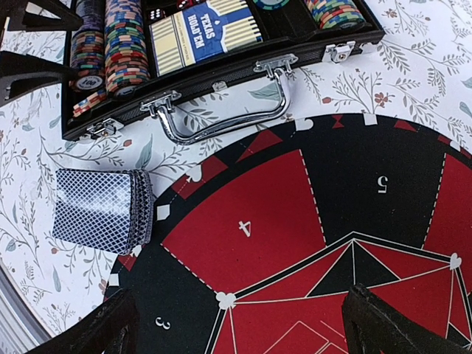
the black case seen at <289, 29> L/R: right
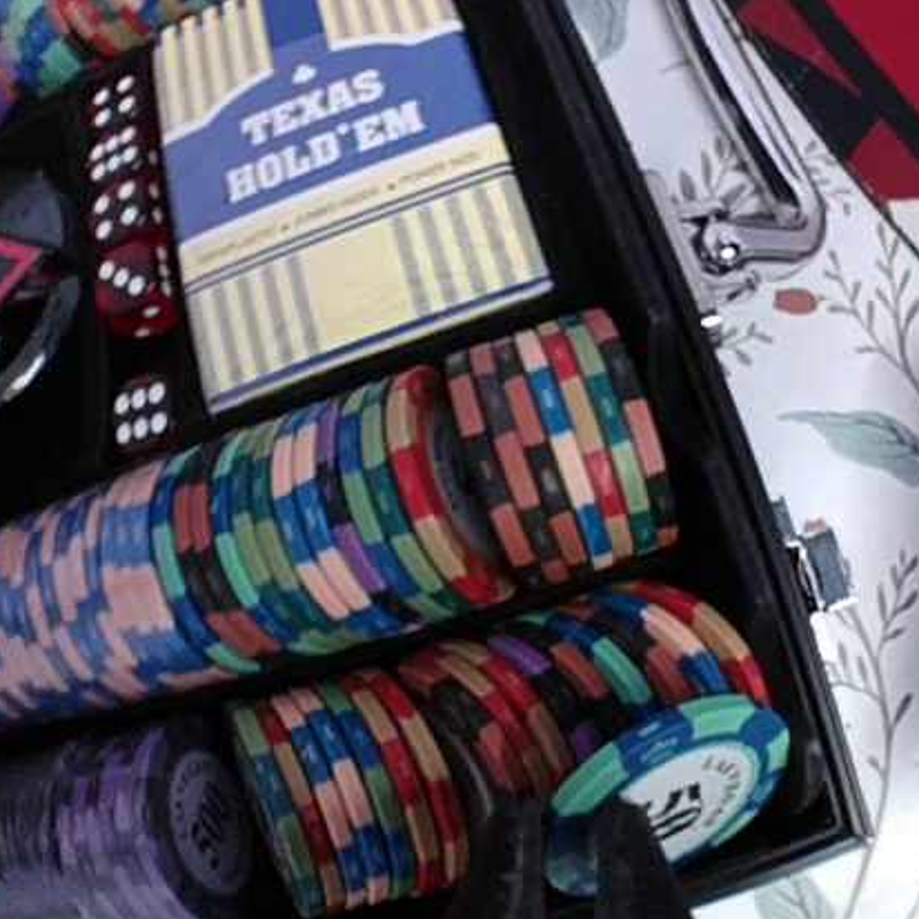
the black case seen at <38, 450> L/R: left
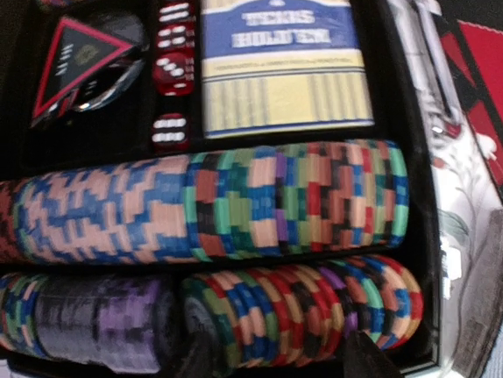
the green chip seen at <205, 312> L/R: left
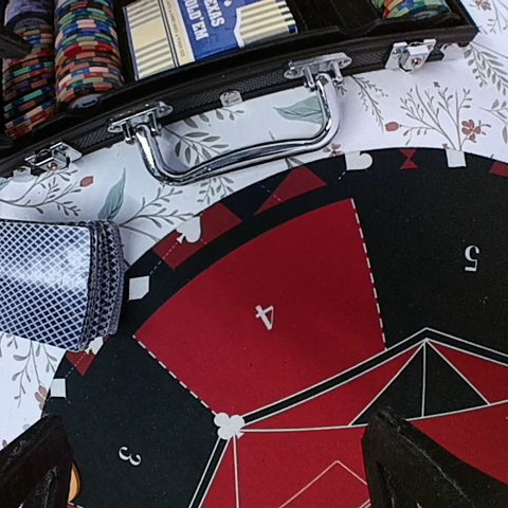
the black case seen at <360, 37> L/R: right
